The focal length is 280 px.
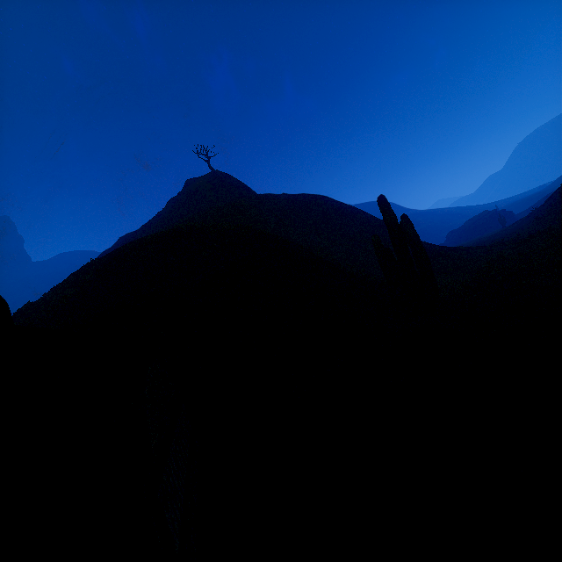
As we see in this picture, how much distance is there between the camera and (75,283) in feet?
37.0

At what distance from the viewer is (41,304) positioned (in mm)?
14094

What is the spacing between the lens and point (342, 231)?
87.4ft

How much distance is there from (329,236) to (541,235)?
14573 mm

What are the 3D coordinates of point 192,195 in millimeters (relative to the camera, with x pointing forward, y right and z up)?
(34094, -10708, 10388)

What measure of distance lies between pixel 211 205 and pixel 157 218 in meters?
11.1

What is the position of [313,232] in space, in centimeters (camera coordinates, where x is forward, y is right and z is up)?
(2627, 300, 456)

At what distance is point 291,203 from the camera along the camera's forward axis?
2778 cm

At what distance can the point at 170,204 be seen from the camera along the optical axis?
3797cm

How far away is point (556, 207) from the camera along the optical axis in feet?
84.9

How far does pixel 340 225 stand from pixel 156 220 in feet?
76.3

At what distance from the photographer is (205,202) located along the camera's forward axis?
3033 cm

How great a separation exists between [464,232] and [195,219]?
7122 centimetres

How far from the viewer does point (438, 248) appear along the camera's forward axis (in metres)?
24.1

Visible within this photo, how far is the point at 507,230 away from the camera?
3853 centimetres

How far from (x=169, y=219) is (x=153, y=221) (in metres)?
4.89

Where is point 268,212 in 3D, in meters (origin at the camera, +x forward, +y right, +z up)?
(23.23, -1.05, 5.70)
